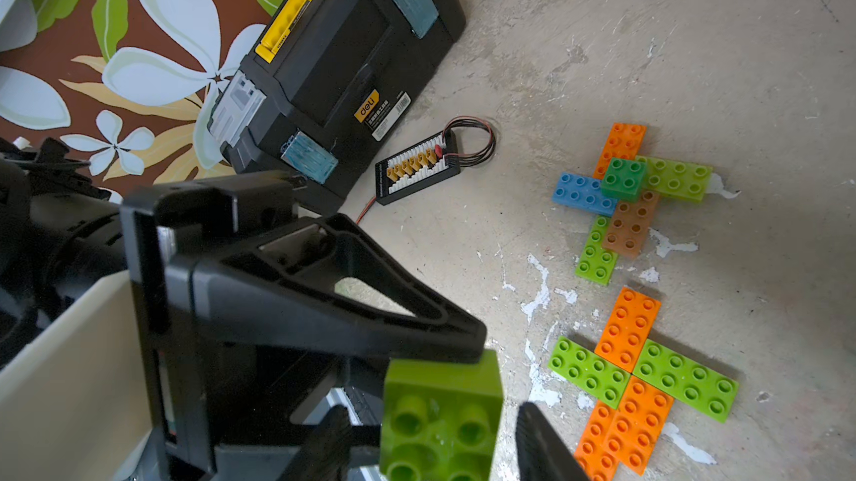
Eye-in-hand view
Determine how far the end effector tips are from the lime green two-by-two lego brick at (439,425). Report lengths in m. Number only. 0.007
